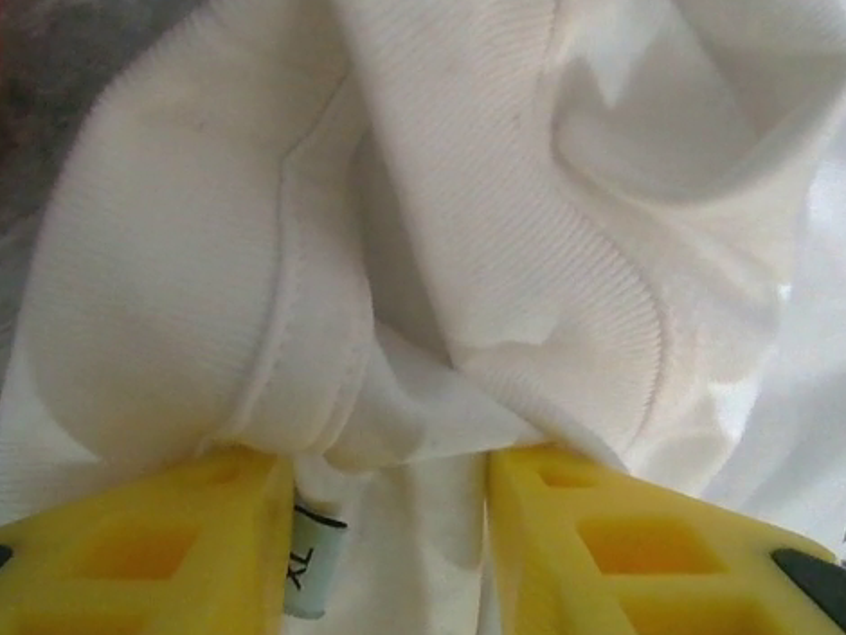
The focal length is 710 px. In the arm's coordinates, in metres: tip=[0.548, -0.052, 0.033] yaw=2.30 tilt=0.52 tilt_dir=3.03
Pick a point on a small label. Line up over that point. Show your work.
Small label: at (317, 536)
Where the gripper would land: (389, 480)
Error right in the image ≈ -0.010 m
Error up in the image ≈ -0.005 m
Image right, in the arm's axes = (cos(yaw), sin(yaw)) = (cos(2.30), sin(2.30)) = (-0.666, 0.746)
Image up, in the arm's axes = (-sin(yaw), cos(yaw)) = (-0.746, -0.666)
Move = error right · image right + error up · image up = -0.010 · (-0.666, 0.746) + (-0.005) · (-0.746, -0.666) = (0.010, -0.004) m
Target = tip + move = (0.548, -0.052) + (0.010, -0.004) = (0.558, -0.056) m
Distance to move = √(0.010² + (-0.004)²) = 0.011 m
Lined up already (within 0.02 m)? 0.011 < 0.02, so yes
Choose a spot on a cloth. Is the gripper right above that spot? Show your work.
Cloth: at (449, 195)
Where the gripper would land: (389, 480)
Error right in the image ≈ 0.001 m
Error up in the image ≈ 0.039 m
Image right, in the arm's axes = (cos(yaw), sin(yaw)) = (cos(2.30), sin(2.30)) = (-0.666, 0.746)
Image up, in the arm's axes = (-sin(yaw), cos(yaw)) = (-0.746, -0.666)
Move = error right · image right + error up · image up = 0.001 · (-0.666, 0.746) + 0.039 · (-0.746, -0.666) = (-0.030, -0.025) m
Target = tip + move = (0.548, -0.052) + (-0.030, -0.025) = (0.518, -0.077) m
Distance to move = √((-0.030)² + (-0.025)²) = 0.039 m
Lined up (within 0.02 m)? 0.039 ≥ 0.02, so no
